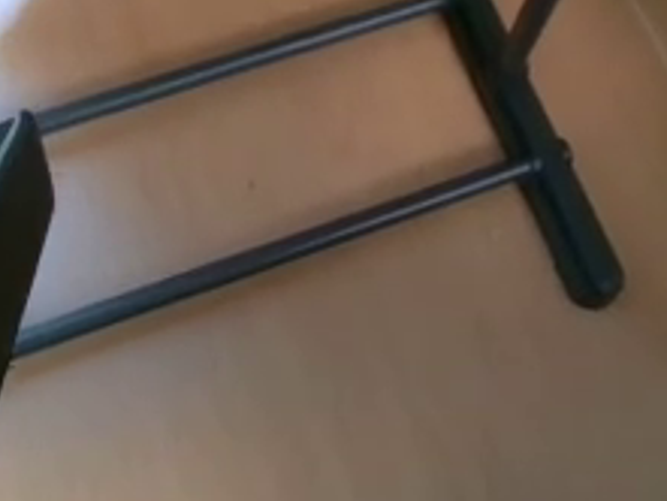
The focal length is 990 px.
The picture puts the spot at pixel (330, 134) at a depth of eighty-three centimetres.
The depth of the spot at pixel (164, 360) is seventy-seven centimetres.
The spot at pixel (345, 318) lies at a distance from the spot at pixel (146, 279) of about sixteen centimetres.
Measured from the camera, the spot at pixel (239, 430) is seventy-six centimetres away.
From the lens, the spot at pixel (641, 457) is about seventy-seven centimetres away.
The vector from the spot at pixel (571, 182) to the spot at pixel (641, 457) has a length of twenty-two centimetres.
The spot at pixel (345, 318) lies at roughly seventy-nine centimetres from the camera.
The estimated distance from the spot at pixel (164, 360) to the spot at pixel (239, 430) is eight centimetres.
